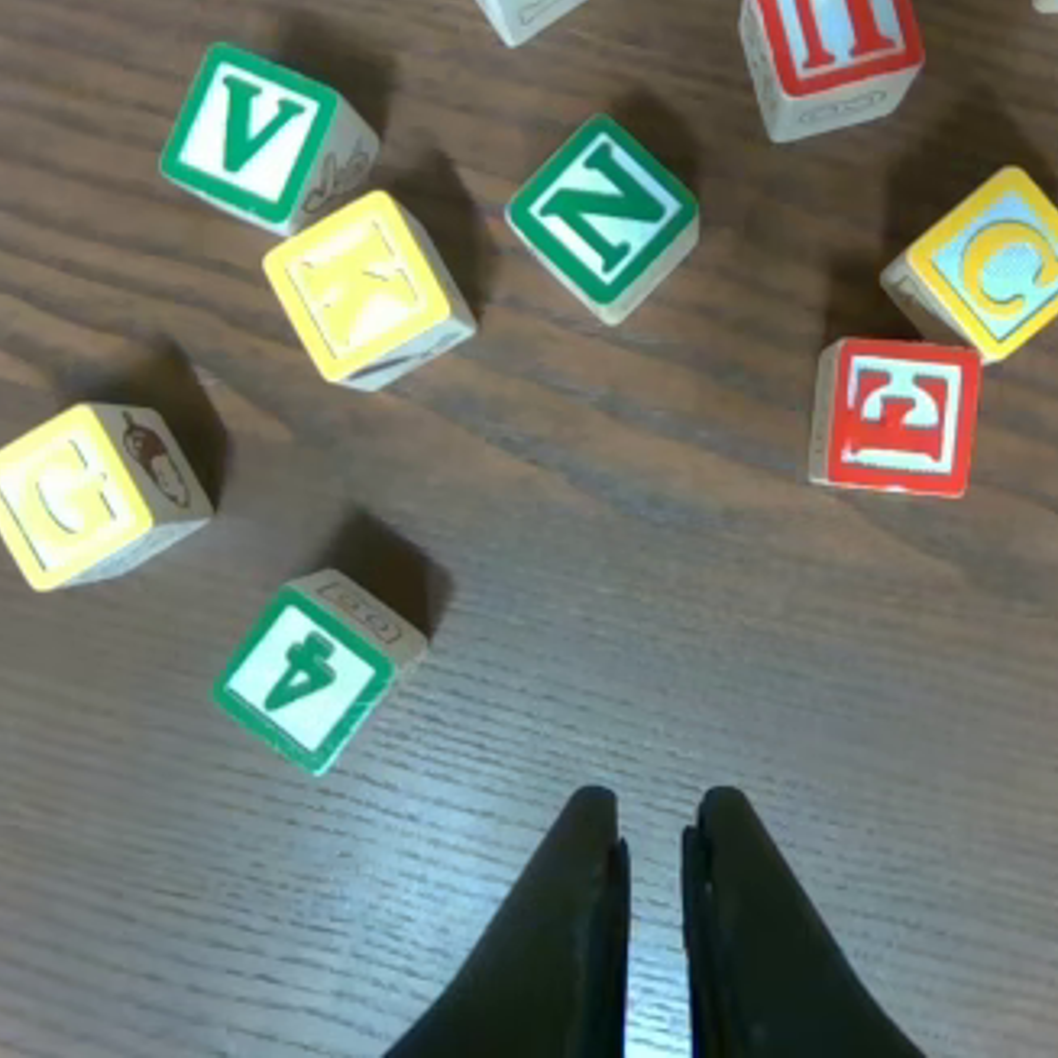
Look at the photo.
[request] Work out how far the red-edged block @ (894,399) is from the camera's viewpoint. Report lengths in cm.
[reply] 21.3 cm
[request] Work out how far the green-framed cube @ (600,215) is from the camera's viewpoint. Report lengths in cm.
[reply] 21.3 cm
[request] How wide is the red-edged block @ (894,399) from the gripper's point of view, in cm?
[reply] 3.2 cm
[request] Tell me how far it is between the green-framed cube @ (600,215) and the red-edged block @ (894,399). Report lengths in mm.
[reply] 70 mm
